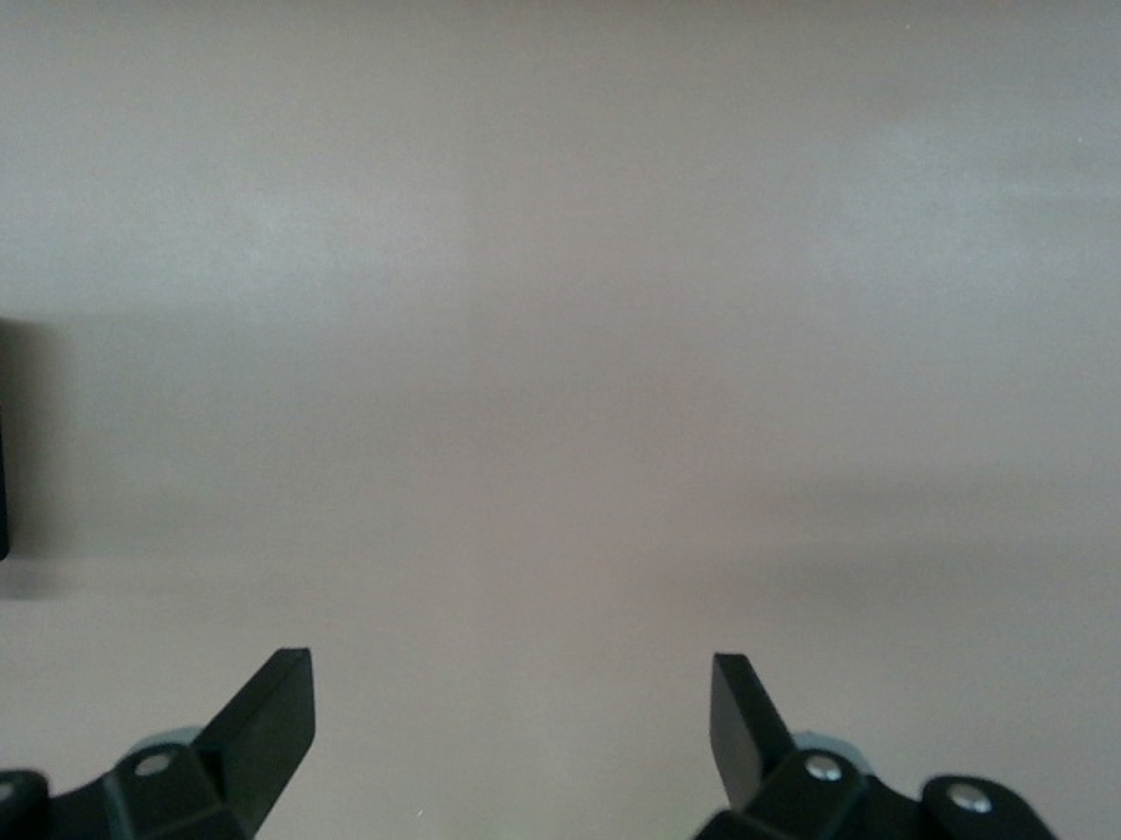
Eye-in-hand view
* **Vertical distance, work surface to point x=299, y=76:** 0.0 cm
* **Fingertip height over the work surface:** 43.3 cm
